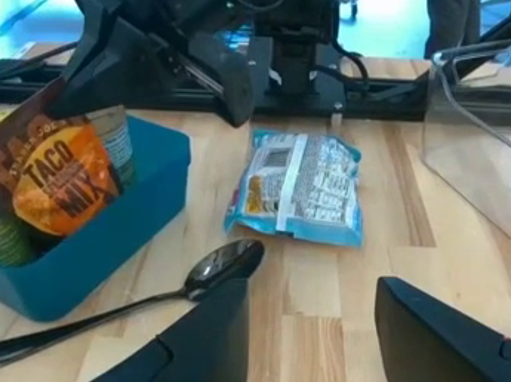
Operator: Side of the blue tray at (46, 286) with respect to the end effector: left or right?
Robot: left
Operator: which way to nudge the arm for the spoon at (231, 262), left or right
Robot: left
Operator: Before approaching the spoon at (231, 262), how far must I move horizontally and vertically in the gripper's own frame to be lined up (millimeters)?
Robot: left: 44 mm; down: 98 mm
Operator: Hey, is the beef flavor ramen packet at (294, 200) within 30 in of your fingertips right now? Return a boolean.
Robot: true
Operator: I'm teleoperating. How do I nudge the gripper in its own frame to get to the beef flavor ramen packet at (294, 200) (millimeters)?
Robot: right: 4 mm; down: 68 mm; forward: 287 mm
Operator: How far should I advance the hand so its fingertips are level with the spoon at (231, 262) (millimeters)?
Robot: roughly 229 mm
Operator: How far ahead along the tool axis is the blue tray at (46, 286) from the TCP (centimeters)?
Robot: roughly 18.5 cm
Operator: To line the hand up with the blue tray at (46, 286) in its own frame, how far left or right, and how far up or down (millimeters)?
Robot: left: 163 mm; down: 95 mm
